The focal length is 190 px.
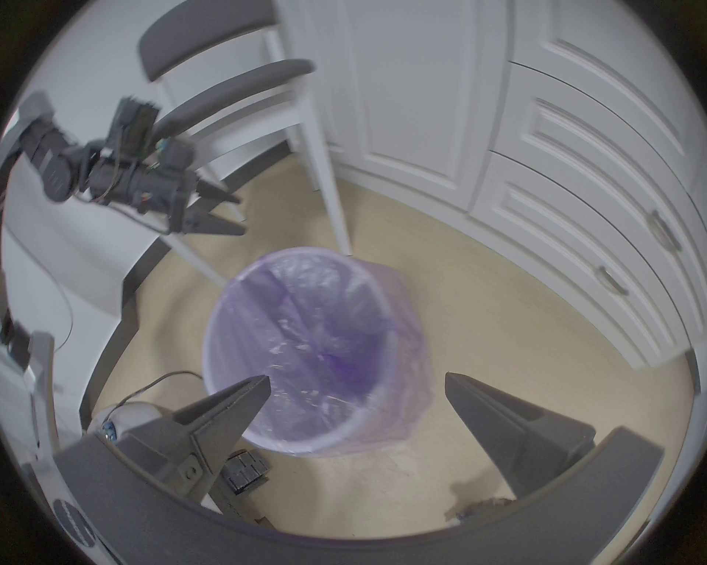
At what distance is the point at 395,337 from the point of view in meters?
0.17

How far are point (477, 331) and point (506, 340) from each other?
0.08 meters

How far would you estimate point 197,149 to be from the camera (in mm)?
192

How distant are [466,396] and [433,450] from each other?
0.36 meters

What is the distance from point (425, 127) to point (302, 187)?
1.808ft

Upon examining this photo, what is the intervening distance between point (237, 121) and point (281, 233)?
1.433ft

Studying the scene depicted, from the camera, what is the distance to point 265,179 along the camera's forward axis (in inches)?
33.61

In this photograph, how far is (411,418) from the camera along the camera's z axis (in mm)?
315

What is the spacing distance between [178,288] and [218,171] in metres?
0.58

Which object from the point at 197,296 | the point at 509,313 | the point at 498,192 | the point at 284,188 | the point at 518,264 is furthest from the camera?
the point at 284,188

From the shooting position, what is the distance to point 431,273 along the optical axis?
0.47 m

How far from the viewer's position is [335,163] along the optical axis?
2.213 feet

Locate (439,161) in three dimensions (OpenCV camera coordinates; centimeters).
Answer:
(21.1, -29.6, 39.4)

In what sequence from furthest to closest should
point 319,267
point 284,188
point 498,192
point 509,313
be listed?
point 284,188 → point 509,313 → point 498,192 → point 319,267

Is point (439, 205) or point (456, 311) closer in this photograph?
point (456, 311)

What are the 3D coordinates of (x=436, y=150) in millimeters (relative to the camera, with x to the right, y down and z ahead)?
(199, -315, 375)

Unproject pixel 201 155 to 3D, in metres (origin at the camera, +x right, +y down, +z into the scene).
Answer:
(-0.225, -0.189, 0.203)

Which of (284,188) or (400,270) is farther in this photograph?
(284,188)

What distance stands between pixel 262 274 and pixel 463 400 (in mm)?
262

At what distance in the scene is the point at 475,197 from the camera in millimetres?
395

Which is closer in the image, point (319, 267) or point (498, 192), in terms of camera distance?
point (319, 267)

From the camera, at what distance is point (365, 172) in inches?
24.18

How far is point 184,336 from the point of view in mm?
472
